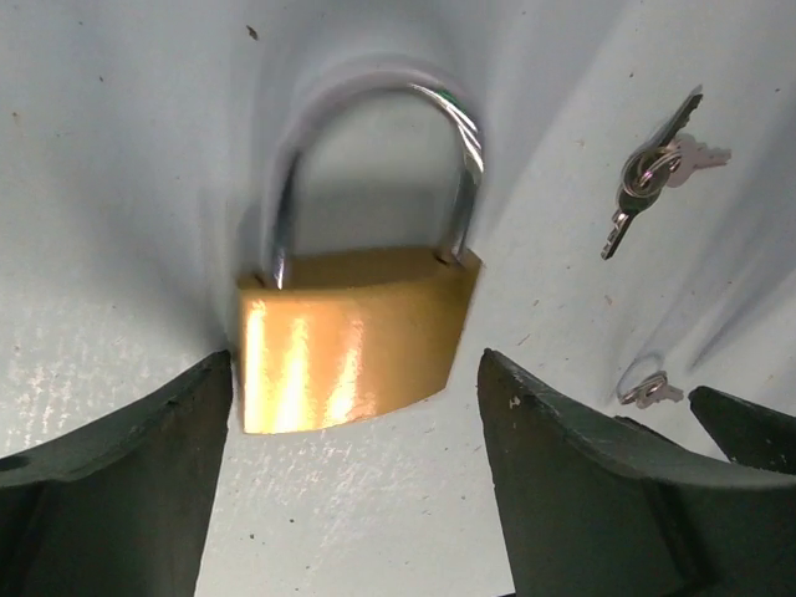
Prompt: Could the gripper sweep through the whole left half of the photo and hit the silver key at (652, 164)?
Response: no

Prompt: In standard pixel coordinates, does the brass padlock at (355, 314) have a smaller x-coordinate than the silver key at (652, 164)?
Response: yes

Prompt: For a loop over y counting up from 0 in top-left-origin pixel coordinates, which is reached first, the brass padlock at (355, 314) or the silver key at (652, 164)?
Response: the silver key

